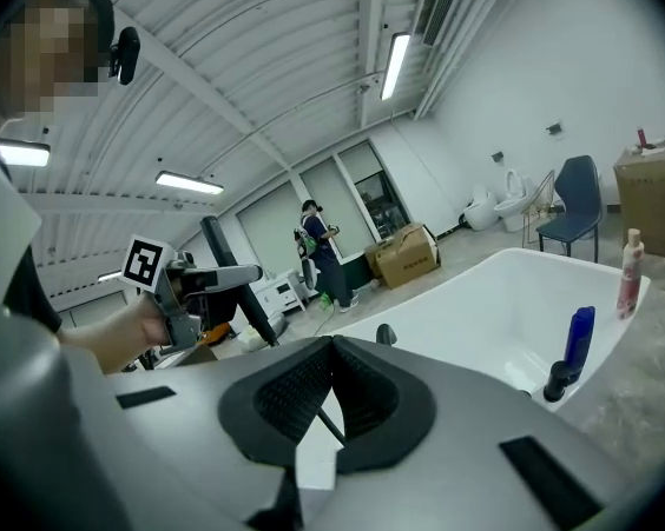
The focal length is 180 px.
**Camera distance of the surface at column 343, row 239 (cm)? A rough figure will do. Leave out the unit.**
346

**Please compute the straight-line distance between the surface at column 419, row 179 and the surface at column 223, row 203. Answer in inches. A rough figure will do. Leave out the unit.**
156

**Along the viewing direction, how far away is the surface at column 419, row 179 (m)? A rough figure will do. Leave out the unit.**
2.99

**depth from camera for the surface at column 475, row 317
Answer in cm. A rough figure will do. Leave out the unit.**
76

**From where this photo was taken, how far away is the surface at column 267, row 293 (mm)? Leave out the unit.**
3345

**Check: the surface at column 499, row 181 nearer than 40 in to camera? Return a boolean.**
false

